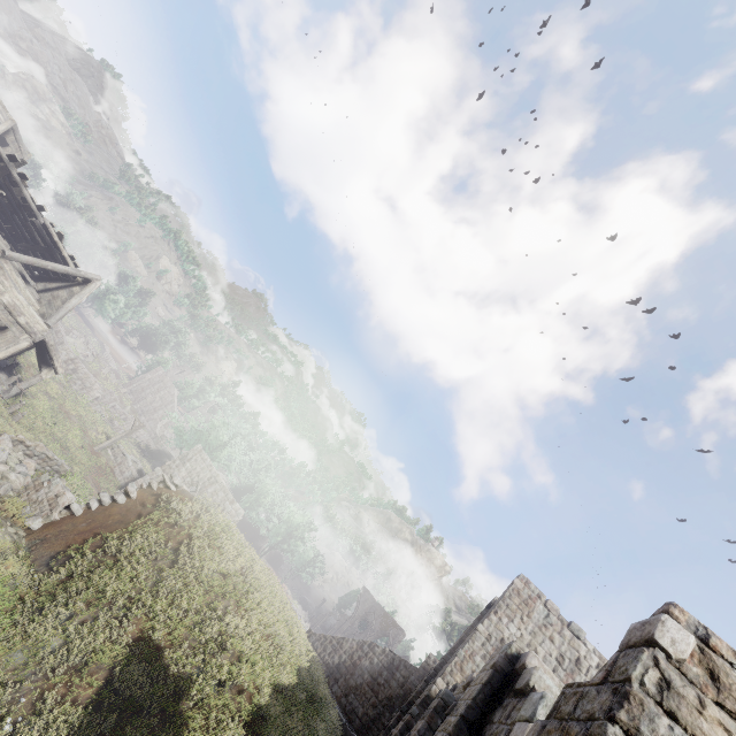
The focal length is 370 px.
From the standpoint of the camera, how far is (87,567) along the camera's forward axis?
24.4ft

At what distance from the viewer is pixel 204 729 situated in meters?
6.02

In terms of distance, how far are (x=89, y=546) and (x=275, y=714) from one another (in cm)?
511

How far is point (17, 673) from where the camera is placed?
5516mm

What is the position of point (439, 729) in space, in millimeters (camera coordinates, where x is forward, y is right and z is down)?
(7121, 1391, 6999)

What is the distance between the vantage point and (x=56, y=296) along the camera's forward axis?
20938 millimetres

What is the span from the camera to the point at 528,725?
4.47 metres

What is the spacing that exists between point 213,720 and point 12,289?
19.8 m

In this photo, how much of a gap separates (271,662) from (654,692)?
272 inches

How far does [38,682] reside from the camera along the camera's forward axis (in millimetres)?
5457

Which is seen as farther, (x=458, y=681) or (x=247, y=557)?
(x=458, y=681)

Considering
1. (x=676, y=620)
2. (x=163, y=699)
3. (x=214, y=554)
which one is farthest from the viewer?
(x=214, y=554)

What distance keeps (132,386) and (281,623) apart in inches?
2344

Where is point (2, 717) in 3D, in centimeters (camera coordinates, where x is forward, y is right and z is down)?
(503, -499, 477)

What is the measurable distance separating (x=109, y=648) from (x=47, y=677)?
2.66 feet

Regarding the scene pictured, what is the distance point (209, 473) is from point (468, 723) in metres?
23.5

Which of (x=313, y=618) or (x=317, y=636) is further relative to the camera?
(x=313, y=618)

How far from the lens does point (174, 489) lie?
9820mm

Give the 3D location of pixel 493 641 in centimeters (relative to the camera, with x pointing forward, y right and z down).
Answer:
(1532, 524, 1137)

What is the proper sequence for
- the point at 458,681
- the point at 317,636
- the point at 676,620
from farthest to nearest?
the point at 317,636, the point at 458,681, the point at 676,620

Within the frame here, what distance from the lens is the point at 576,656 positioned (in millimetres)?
15266

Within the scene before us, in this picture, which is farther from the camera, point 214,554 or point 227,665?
point 214,554

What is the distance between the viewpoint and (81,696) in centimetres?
562
